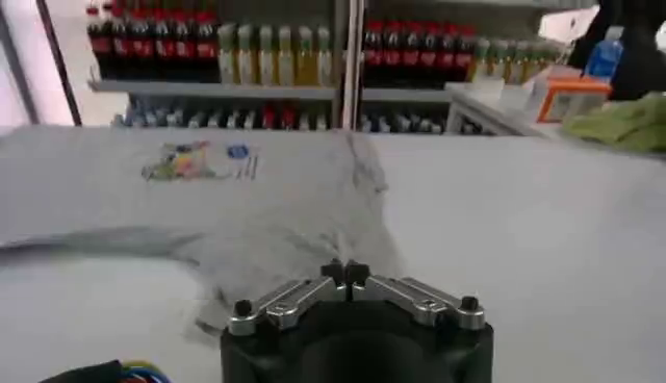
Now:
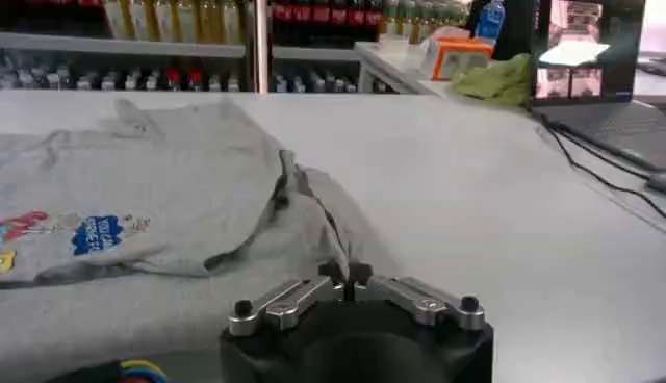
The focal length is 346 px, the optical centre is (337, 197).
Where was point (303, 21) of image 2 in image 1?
[392, 64]
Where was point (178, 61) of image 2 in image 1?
[273, 103]
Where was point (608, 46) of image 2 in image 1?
out of view
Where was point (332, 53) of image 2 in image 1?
[420, 94]
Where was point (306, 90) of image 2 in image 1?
[391, 130]
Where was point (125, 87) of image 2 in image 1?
[226, 127]
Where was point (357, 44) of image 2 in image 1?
[447, 85]
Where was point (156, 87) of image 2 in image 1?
[252, 127]
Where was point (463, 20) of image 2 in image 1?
[561, 59]
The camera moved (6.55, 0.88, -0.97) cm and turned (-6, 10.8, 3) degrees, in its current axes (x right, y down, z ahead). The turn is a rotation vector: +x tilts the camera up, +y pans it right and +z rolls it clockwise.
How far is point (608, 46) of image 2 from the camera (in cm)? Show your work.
In image 1: out of view, so can't triangulate
Depth by eye ≈ 75.5 cm
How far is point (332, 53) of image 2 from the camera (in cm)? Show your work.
In image 1: (420, 94)
Lens distortion: small
Without the rotation = (420, 94) rotated by (6, -10.8, -3) degrees = (349, 54)
Parallax in x = 349 - 332 = 17 px
Pixels from centre = 349 - 337 = 12 px
Depth = (focal length · move right - pixels from centre · move ahead) / parallax = (346 · 6.55 - 12 · (-0.97)) / 17 = (2266.3 - (-11.64)) / 17 = 2277.94 / 17 = 134.0 cm
